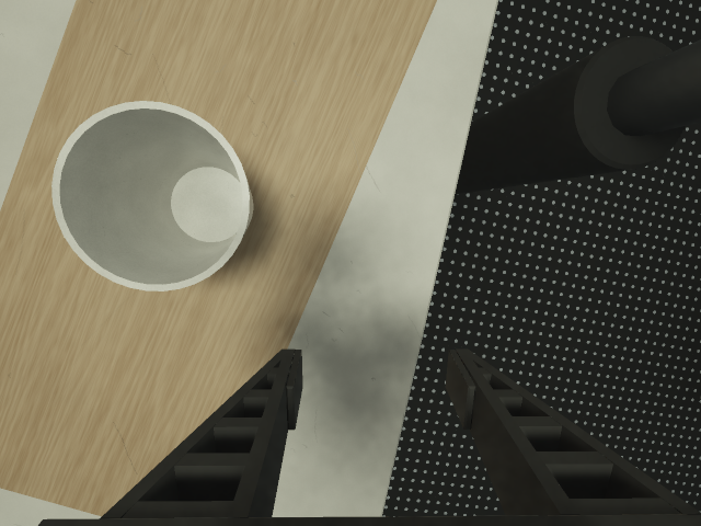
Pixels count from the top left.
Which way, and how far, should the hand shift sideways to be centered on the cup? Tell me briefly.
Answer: 4.9 inches left to line up with the cup.
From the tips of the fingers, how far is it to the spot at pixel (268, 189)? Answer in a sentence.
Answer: I'd put it at 7.0 inches.
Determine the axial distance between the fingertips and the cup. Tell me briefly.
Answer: Approximately 5.0 inches.
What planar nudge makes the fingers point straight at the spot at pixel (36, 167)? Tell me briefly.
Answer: Just 8.2 inches left and 2.2 inches up.
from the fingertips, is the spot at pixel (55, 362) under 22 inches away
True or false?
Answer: true
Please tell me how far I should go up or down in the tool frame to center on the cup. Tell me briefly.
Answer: 1.6 inches up in the wrist view.
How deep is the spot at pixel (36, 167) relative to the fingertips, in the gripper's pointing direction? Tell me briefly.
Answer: Around 5.9 inches forward.
